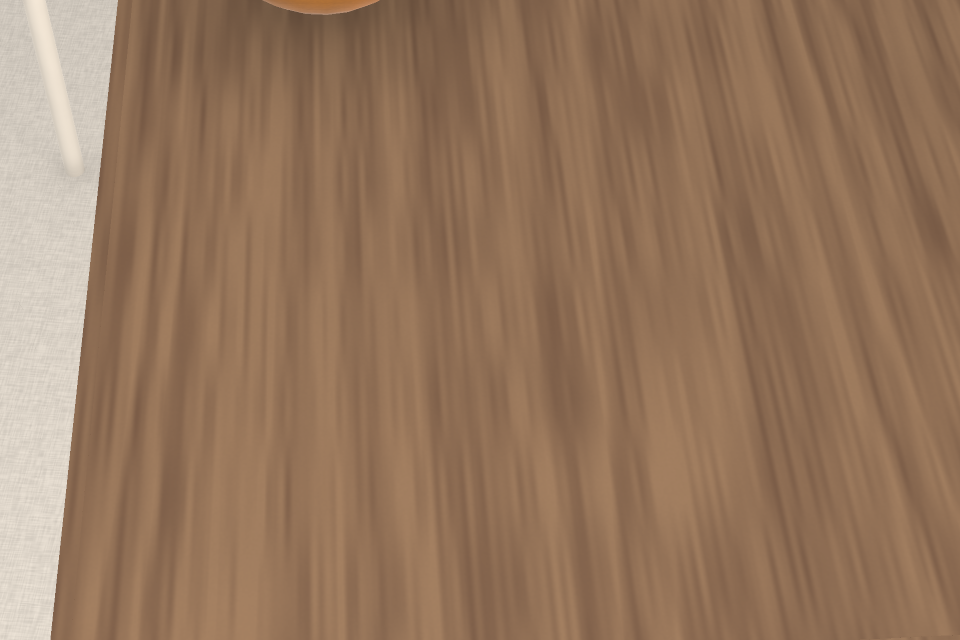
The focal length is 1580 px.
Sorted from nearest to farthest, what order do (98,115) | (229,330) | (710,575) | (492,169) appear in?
1. (710,575)
2. (229,330)
3. (492,169)
4. (98,115)

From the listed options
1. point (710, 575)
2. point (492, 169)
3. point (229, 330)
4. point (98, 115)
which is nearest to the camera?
point (710, 575)

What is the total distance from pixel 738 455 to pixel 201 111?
0.547ft

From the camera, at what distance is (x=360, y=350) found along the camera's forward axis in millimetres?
368

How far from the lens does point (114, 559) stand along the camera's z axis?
0.332 metres

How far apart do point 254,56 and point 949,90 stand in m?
0.188

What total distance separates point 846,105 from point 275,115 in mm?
152

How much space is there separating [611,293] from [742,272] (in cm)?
3.3

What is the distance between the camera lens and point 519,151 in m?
0.409

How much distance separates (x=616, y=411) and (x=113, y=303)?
0.397 feet

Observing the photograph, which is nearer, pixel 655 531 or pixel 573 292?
pixel 655 531

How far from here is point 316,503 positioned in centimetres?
34.2

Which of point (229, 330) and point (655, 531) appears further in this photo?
point (229, 330)

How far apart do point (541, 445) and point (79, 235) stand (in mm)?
1941

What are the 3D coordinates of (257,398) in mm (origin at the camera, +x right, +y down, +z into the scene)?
(-50, 18, 358)

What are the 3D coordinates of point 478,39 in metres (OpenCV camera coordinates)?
(0.000, -0.077, 0.434)

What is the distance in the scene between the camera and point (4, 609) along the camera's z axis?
184.8 cm

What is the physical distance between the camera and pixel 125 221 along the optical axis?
38.9 centimetres

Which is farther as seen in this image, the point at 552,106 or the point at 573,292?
the point at 552,106

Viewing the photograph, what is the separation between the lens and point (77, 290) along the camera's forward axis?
214.3 cm

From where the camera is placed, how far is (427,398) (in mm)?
360

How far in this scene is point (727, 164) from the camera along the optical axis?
1.340 feet

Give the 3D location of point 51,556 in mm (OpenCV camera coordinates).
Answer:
(-513, 283, 1893)
